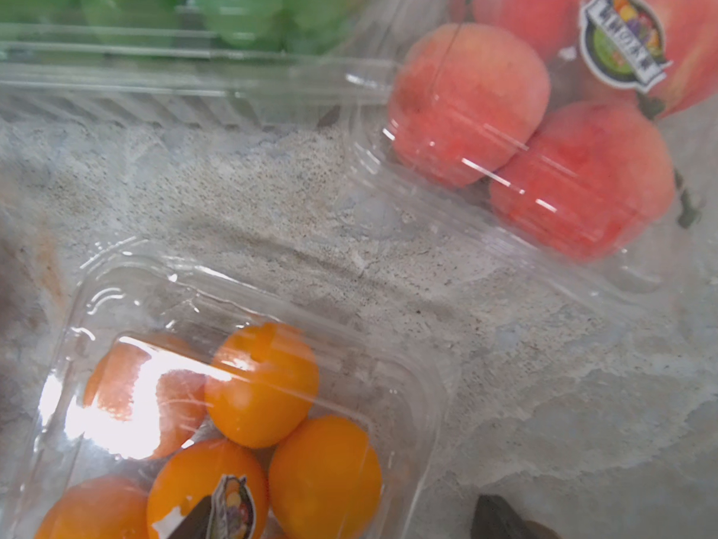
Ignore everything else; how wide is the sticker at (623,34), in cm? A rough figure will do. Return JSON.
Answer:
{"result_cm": 3}
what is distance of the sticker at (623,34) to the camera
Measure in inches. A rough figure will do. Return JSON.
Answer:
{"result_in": 4}
